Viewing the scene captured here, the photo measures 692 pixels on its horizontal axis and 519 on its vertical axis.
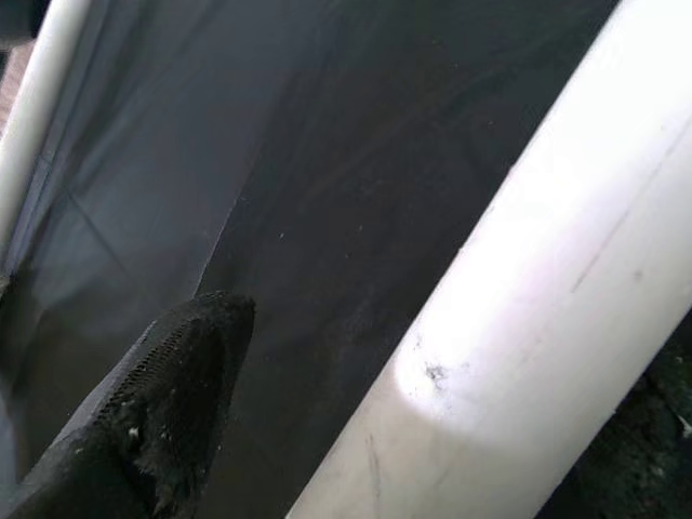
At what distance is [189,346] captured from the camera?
7.3 centimetres

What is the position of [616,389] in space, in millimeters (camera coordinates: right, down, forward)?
(38, 19, 62)

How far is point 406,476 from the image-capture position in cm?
6.4

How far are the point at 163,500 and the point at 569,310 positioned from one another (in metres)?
0.064

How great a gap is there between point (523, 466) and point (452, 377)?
0.015m

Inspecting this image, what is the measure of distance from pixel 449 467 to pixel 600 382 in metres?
0.024

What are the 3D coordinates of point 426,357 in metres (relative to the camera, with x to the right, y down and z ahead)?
(0.012, 0.016, 0.068)

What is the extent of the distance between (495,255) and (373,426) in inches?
1.29

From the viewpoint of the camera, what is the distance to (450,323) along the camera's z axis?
0.222ft

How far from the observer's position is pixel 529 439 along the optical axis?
6.2 cm

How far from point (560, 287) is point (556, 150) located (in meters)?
0.020

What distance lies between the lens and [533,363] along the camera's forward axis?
0.061 m

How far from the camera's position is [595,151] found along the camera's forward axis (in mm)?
62

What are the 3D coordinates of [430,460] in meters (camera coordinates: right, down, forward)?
(0.012, 0.030, 0.063)

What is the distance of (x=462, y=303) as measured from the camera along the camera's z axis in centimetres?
6.8

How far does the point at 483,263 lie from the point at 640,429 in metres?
0.031

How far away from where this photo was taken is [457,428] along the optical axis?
63 mm

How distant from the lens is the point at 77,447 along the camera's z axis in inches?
2.24
